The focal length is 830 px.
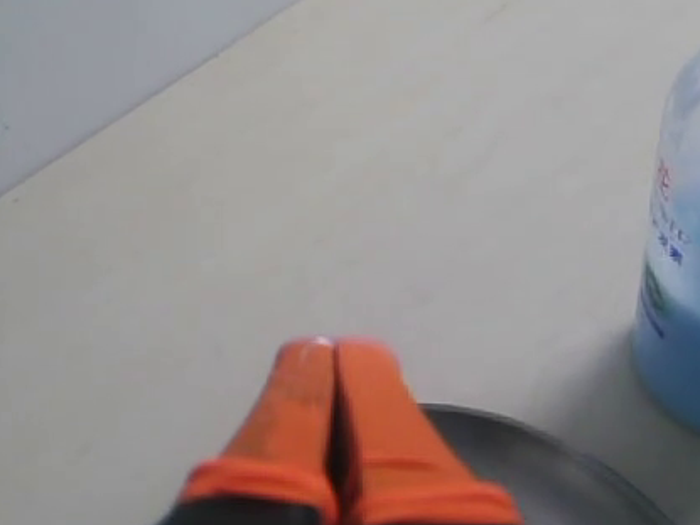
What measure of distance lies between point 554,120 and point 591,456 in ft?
0.737

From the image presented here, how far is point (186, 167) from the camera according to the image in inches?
22.13

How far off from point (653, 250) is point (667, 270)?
12 millimetres

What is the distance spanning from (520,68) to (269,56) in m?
0.189

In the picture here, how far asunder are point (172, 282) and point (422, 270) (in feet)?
0.497

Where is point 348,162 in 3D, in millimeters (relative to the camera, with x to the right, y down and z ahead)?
(-1, -65, 537)

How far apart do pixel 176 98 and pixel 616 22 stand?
0.320 metres

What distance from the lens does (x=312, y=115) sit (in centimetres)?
57.0

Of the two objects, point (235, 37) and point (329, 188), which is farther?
point (235, 37)

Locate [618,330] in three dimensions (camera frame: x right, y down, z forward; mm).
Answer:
(136, 34, 432)

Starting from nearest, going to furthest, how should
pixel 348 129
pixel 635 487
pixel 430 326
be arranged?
pixel 635 487 → pixel 430 326 → pixel 348 129

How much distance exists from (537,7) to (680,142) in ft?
1.130

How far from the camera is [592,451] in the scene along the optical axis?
39.8 centimetres

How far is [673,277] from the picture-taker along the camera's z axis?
31.8cm

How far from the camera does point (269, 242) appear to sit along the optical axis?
0.509m

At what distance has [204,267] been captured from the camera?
0.507 m

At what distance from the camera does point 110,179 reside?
569 mm

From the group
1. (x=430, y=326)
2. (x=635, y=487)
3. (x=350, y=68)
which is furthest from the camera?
(x=350, y=68)

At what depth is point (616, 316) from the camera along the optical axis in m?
0.437

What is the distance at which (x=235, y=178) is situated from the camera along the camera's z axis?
548mm

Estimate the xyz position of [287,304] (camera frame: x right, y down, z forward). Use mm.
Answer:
(-36, 24, 478)

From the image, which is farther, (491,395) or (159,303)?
(159,303)

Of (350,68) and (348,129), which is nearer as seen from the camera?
(348,129)
